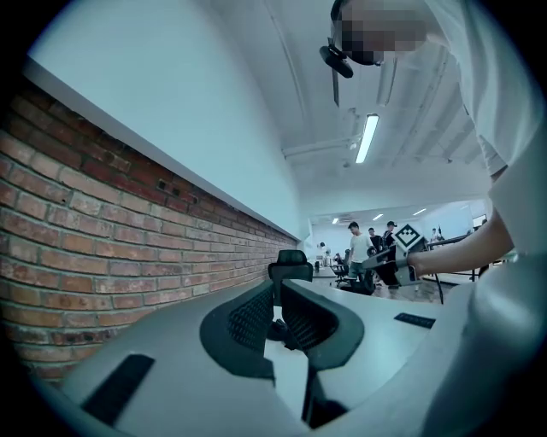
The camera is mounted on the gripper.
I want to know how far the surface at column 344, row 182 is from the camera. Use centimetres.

around 334.2 cm

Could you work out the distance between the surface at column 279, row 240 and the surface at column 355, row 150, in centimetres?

around 230.5 cm

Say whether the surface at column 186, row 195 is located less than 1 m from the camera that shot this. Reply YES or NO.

YES

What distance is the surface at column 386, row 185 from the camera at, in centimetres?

around 299.0 cm

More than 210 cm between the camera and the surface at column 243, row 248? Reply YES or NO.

NO

